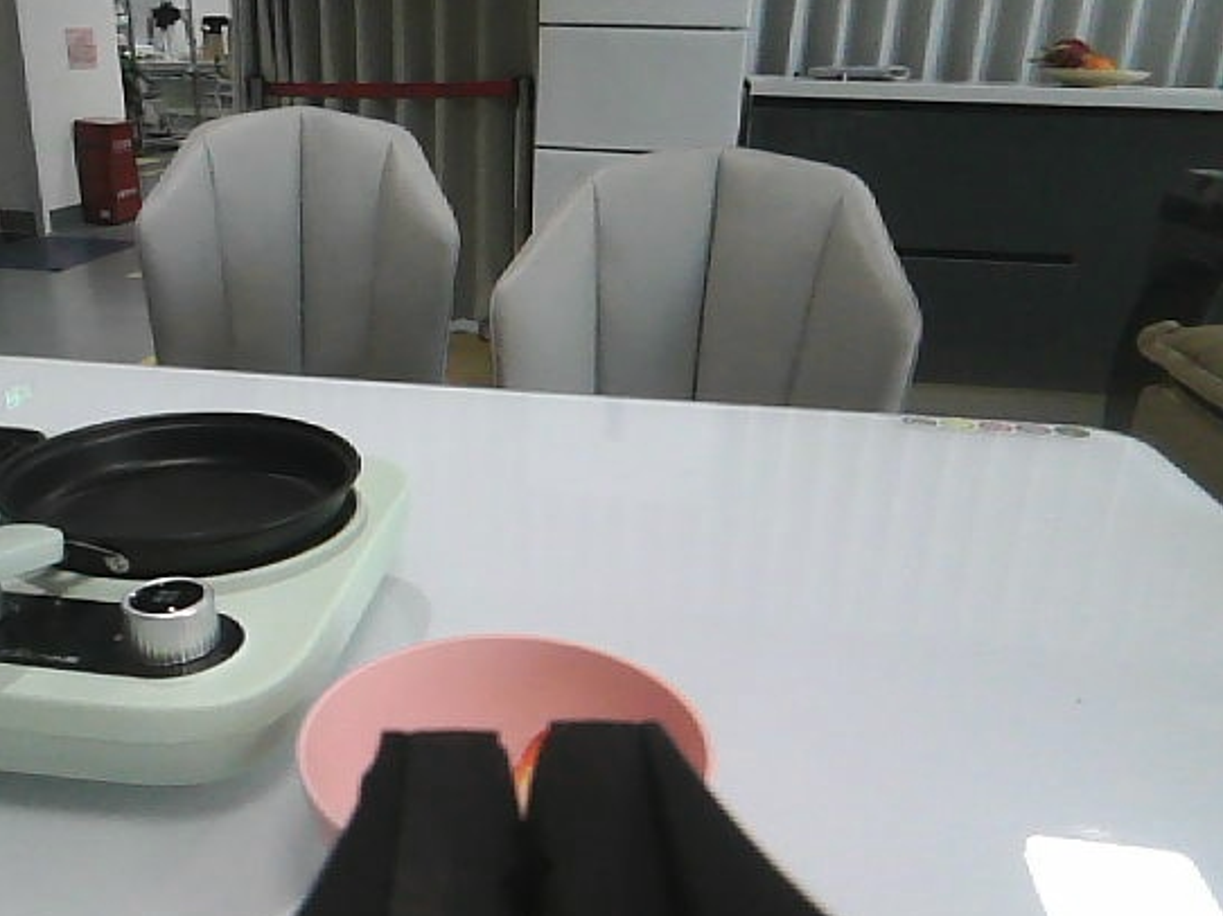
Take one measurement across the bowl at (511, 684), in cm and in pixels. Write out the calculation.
True size ~ 13.4 cm
Opposite edges: (298, 748), (677, 692)
Size in pixels = sqrt((677 - 298)**2 + (748 - 692)**2) = 383 px
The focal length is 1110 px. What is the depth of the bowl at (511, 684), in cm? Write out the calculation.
Distance from the camera = focal length * true size / size in pixels = 1110 * 13.4 / 383 = 38.8 cm
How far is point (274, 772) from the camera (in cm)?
43.2
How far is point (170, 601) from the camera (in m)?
0.398
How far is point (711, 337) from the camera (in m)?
1.335
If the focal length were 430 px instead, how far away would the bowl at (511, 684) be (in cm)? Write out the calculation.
Distance from the camera = focal length * true size / size in pixels = 430 * 13.4 / 383 = 15.0 cm
